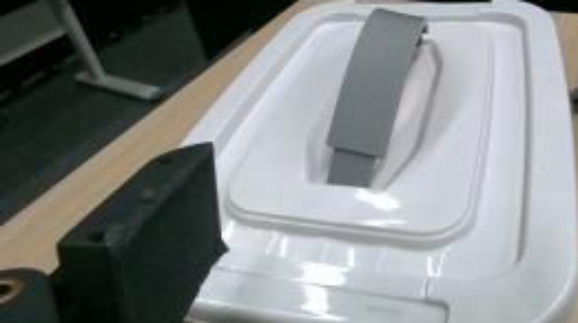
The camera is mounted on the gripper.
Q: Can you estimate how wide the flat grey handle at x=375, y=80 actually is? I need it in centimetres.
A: 2.3
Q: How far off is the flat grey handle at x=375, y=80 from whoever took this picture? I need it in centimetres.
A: 19.2
